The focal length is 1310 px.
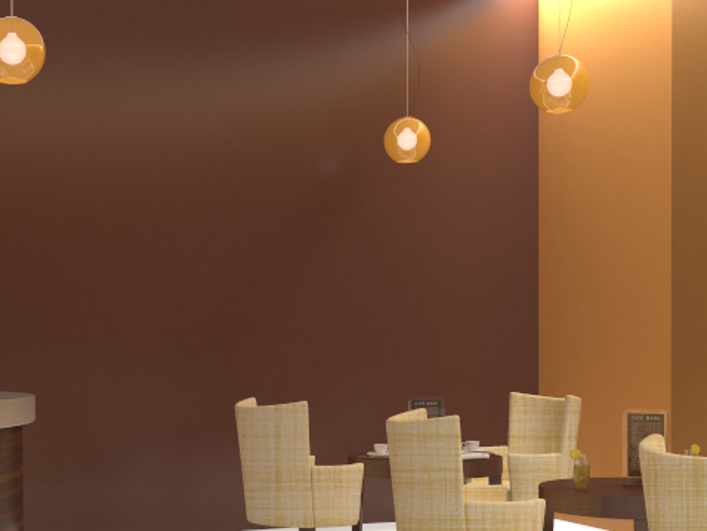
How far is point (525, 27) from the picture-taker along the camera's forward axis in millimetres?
9697

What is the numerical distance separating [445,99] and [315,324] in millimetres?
1858

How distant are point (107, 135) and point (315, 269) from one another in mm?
1700

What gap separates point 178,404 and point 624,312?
2.92 metres

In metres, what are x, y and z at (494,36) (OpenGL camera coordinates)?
(0.98, 1.60, -9.60)

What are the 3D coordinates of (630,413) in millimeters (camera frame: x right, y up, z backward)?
(1208, -654, -5889)

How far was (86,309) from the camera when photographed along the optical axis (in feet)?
26.2

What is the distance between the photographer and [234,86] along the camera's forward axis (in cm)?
868

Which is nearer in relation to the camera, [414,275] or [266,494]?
[266,494]

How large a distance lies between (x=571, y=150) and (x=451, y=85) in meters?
0.94

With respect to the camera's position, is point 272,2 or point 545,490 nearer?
point 545,490

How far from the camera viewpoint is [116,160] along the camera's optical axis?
818cm

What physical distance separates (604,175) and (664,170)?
644 millimetres

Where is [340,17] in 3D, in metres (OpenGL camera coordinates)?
(-0.10, 1.67, -9.10)

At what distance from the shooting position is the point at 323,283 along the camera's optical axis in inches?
351

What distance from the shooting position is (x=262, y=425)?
6873mm

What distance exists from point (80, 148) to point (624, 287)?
140 inches

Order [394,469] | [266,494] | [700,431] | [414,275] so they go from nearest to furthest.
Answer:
[394,469]
[266,494]
[700,431]
[414,275]

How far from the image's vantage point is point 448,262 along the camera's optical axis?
30.7 feet

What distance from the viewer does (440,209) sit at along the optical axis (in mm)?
9340

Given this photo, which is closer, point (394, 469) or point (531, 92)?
point (394, 469)

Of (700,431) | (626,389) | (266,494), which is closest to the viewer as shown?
(266,494)

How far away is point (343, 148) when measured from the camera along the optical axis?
356 inches
